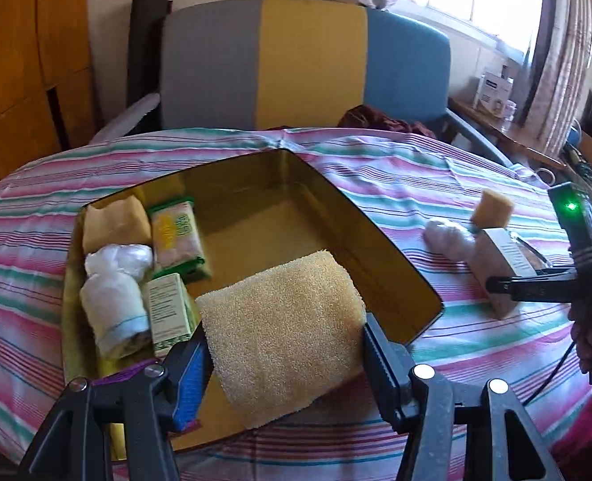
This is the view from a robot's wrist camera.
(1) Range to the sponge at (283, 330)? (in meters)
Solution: Close to 0.100 m.
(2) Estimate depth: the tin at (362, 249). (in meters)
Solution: About 0.269 m from the camera.
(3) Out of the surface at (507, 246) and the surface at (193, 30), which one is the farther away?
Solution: The surface at (193, 30) is further.
